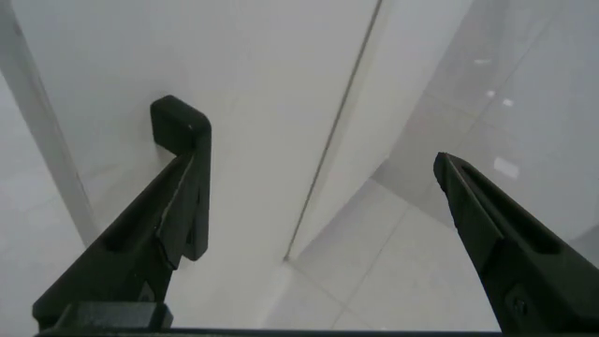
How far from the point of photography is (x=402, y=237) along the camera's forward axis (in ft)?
3.394

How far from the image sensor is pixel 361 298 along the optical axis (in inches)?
32.90

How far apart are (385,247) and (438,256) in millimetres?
186

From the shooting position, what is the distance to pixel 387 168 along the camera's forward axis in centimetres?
112.8

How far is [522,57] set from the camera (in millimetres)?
755

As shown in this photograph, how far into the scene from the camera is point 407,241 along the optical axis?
1.029 metres

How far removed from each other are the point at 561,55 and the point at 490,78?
14.4 centimetres

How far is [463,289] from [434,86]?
61.8 cm

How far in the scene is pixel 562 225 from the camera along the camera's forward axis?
87.0 centimetres

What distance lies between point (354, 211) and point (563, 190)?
588 millimetres

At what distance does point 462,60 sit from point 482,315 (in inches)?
28.42

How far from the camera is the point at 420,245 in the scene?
1023 millimetres

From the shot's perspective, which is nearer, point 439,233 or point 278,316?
point 278,316

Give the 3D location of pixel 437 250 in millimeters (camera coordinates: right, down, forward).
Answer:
(462, 273, 1024)

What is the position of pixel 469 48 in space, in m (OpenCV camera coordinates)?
(0.452, -0.321, 0.811)

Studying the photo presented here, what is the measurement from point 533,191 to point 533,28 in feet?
1.453

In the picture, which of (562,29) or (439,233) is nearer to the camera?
(562,29)

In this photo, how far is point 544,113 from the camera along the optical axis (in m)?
0.780

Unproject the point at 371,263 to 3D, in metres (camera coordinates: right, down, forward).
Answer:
(0.217, 0.287, 0.928)

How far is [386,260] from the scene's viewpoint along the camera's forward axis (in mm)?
949

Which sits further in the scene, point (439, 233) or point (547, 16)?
point (439, 233)
